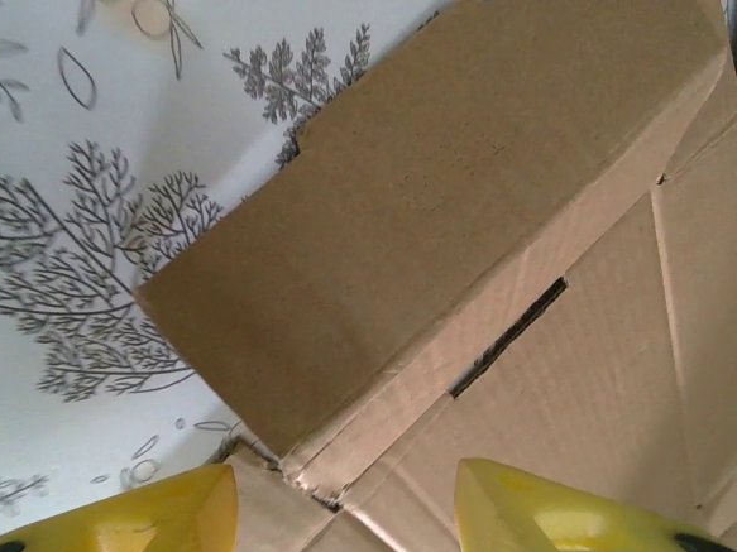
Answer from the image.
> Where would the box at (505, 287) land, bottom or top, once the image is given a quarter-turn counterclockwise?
top
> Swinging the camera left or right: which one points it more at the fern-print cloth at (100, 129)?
left
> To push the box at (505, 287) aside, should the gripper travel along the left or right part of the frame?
right
